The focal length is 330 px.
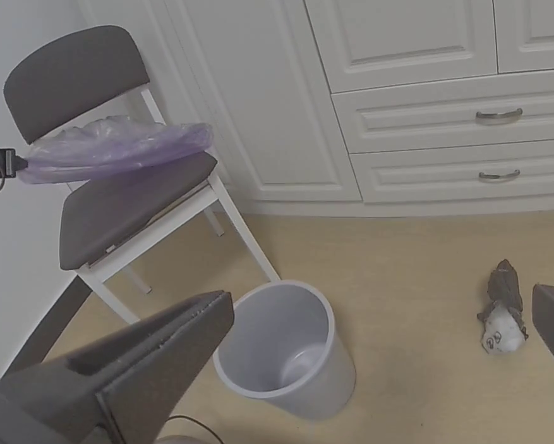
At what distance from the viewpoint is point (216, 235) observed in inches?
50.28

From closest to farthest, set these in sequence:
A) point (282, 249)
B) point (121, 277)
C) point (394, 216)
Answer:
point (394, 216), point (282, 249), point (121, 277)

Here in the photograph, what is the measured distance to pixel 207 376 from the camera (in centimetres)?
86.8

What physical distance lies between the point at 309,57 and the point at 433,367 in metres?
0.749

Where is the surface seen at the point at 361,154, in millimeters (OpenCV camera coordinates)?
(221, -178, 845)

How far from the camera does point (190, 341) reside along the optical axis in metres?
0.085

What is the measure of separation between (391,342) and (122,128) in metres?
0.793

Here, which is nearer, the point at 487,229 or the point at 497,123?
the point at 497,123

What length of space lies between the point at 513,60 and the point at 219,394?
1021 millimetres

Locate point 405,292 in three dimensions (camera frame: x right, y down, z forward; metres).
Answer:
(0.312, 0.189, 0.799)

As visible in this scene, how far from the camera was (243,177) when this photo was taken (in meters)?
1.125

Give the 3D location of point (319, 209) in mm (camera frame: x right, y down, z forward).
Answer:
(138, -39, 1093)

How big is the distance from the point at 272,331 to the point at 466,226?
0.593 metres

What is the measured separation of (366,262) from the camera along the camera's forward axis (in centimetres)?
92.1

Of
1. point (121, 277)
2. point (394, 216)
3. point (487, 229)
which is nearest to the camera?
point (487, 229)

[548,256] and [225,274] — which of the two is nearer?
[548,256]

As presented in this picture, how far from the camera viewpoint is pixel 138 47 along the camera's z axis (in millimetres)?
916

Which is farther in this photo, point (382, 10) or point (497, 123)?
point (497, 123)

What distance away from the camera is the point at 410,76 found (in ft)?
2.052

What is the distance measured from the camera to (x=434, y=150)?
739 mm

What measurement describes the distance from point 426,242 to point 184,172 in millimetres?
656

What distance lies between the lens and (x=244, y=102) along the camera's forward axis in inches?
34.90

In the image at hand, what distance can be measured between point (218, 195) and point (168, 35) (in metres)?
0.482
